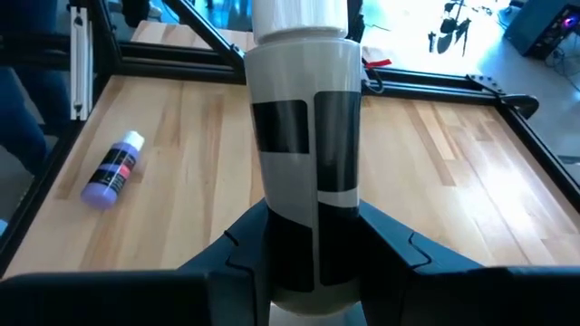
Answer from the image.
[request] For the paint bottle located at (x=100, y=195), is its width over 3 inches?
[reply] Nope
[request] Report the longest visible dimension of the paint bottle located at (x=100, y=195). (in inches)
[reply] 4.0
[request] Depth comparison between the cap located at (x=133, y=139) and the paint bottle located at (x=100, y=195): which is farther?
[reply] cap
